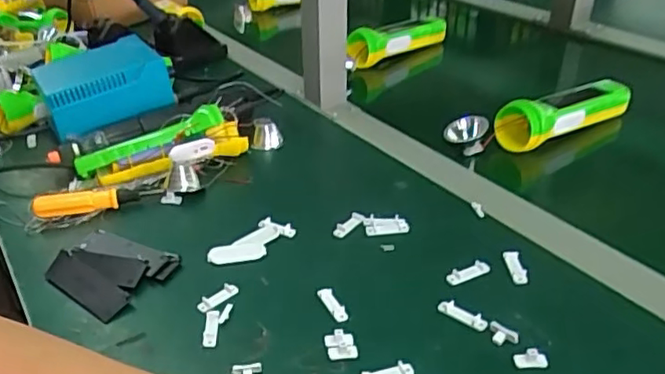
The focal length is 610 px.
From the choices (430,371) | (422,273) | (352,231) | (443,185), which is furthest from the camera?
(443,185)

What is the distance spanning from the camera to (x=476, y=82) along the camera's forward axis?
4.717ft

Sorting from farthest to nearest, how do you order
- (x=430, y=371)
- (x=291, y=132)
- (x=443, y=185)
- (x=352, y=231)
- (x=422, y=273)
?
(x=291, y=132)
(x=443, y=185)
(x=352, y=231)
(x=422, y=273)
(x=430, y=371)

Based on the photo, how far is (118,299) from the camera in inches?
18.89

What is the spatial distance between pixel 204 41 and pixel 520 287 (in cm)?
64.2

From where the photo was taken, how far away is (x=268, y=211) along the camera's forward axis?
1.956 feet

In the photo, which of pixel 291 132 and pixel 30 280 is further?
pixel 291 132

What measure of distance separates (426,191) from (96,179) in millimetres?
350

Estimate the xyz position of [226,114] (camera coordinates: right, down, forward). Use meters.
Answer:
(-0.125, -0.083, 0.715)

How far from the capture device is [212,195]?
0.64 metres

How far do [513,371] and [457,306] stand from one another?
67 millimetres

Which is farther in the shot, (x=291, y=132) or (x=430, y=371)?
(x=291, y=132)

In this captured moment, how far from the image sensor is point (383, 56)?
0.96m

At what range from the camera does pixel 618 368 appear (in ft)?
1.40

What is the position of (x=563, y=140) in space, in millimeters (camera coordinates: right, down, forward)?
(256, -50, 743)

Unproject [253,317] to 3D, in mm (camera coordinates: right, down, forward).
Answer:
(-63, 104, 476)

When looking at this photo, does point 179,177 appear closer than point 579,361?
No

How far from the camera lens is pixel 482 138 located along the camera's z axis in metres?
0.70

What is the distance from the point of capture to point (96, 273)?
1.660 ft

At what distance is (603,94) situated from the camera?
0.76 m

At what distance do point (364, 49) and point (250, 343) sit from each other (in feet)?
1.94

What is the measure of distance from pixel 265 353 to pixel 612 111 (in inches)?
21.14

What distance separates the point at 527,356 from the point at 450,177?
0.861 ft
